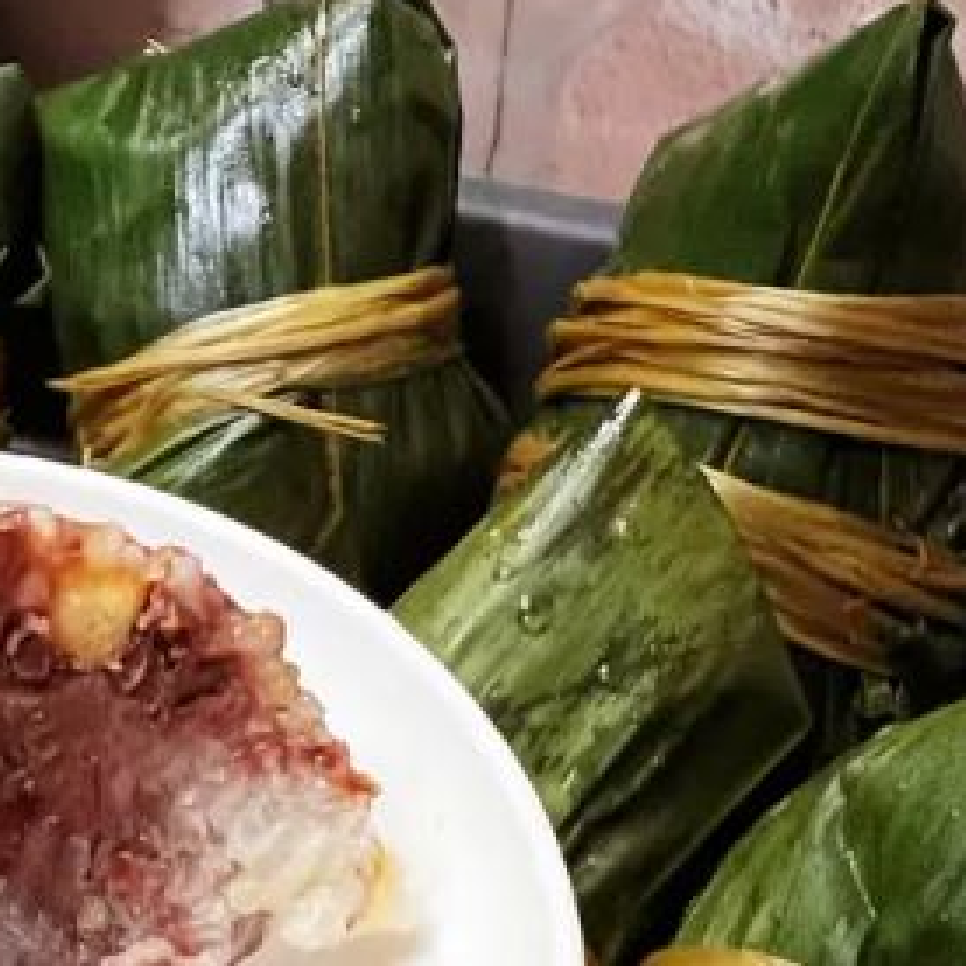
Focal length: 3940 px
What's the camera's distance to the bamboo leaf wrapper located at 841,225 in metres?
0.697
